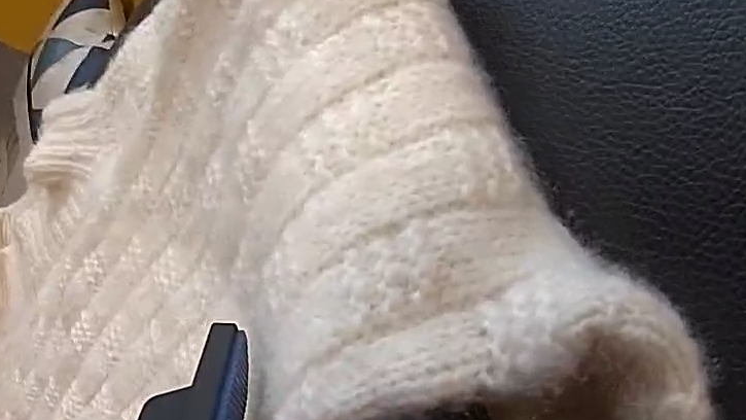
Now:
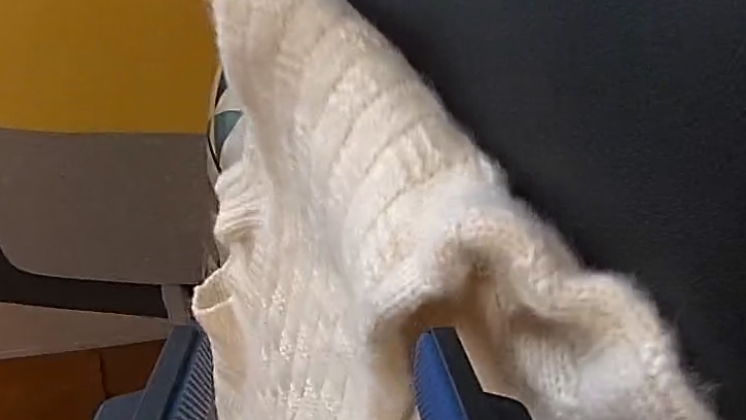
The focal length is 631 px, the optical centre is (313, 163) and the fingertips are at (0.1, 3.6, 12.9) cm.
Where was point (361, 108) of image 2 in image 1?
[417, 57]
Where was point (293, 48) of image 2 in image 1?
out of view
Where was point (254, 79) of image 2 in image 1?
out of view
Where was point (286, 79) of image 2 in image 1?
out of view
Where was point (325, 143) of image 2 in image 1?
[324, 73]
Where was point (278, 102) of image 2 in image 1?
out of view
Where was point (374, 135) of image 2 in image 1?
[428, 101]
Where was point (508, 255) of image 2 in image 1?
[668, 371]
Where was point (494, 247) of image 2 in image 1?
[657, 357]
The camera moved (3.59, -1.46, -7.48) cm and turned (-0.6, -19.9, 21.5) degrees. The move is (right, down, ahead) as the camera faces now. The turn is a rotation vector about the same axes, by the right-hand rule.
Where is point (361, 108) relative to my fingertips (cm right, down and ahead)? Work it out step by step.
Same point in image 1: (417, 57)
Lens distortion: small
Corrected for the turn = (417, 57) rotated by (0.6, 19.9, -21.5) degrees = (605, -41)
Parallax in x = 605 - 361 = 244 px
Pixels from centre = 605 - 313 = 292 px
Depth = (focal length × move right - pixels from centre × move ahead) / parallax = (631 × 3.59 - 292 × (-7.48)) / 244 = (2265.29 - (-2184.16)) / 244 = 4449.45 / 244 = 18.2 cm
Right of the camera = (x - centre x) × depth / focal length = (361 - 313) × 18.2 / 631 = 1.4 cm
Down from the camera = (y - centre y) × depth / focal length = (108 - 163) × 18.2 / 631 = -1.6 cm
From the fingertips = (right, down, depth) - fingertips = (1.4, -1.6, 18.2) - (0.1, 3.6, 12.9) = (1.3, -5.2, 5.3) cm
Between the fingers? no
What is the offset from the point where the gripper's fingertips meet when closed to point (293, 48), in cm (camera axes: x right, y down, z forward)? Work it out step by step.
Same point in image 1: out of view, so can't triangulate
Depth ≈ 21.4 cm
Right of the camera = (x - centre x) × depth / focal length = (293 - 313) × 21.4 / 631 = -0.7 cm
Down from the camera = (y - centre y) × depth / focal length = (48 - 163) × 21.4 / 631 = -3.9 cm
From the fingertips = (right, down, depth) - fingertips = (-0.7, -3.9, 21.4) - (0.1, 3.6, 12.9) = (-0.8, -7.5, 8.5) cm
Between the fingers? no
